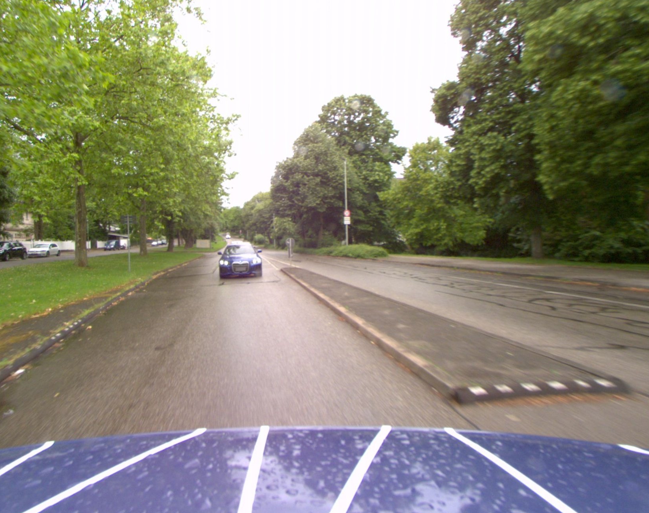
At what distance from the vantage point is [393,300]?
960 centimetres

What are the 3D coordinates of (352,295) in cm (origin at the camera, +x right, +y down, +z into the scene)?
(65, 103, 987)

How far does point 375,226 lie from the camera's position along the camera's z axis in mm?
45204

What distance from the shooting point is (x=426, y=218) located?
1324 inches

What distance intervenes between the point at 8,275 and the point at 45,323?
9.19 meters

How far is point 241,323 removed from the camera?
23.7ft

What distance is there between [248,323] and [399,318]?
295 cm

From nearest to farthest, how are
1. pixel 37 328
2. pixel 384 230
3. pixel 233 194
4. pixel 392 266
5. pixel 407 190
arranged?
pixel 37 328 < pixel 233 194 < pixel 392 266 < pixel 407 190 < pixel 384 230

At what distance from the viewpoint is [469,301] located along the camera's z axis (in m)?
9.83

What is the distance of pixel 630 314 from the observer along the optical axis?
28.2ft

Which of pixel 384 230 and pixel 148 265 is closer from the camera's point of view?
pixel 148 265

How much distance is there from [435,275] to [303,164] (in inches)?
879

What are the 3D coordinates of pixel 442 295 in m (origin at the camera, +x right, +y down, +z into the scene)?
(3.09, 1.06, 10.56)

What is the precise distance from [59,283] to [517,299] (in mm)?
14764

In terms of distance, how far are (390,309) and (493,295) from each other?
4.40 metres

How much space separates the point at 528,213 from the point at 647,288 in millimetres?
9281

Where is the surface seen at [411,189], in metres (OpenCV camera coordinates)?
(7.60, -6.20, 34.82)

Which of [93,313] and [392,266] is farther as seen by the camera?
[392,266]

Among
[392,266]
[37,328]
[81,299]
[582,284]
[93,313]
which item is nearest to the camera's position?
[37,328]

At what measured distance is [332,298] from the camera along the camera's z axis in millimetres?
9256

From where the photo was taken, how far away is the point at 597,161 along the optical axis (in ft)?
43.8

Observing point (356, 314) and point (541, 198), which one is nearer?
point (356, 314)

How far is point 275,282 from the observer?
13751 mm
